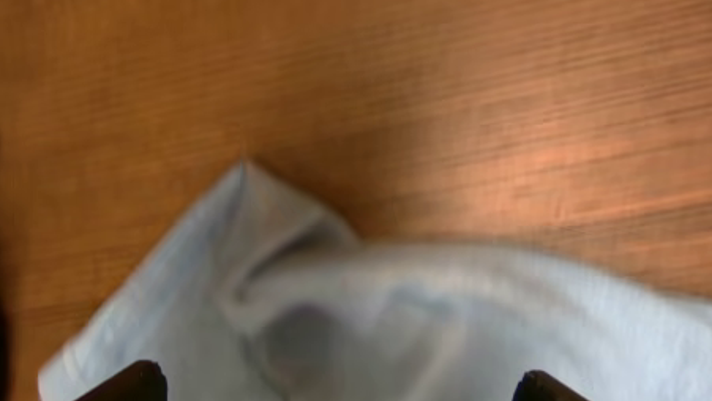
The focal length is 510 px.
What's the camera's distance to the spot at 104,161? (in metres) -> 0.182 meters
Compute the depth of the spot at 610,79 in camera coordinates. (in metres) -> 0.163 meters
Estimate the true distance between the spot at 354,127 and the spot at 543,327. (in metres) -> 0.087 meters
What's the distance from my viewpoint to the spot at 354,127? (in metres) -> 0.172 meters
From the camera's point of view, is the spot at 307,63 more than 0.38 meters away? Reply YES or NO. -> NO
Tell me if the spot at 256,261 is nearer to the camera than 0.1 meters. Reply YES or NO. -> NO
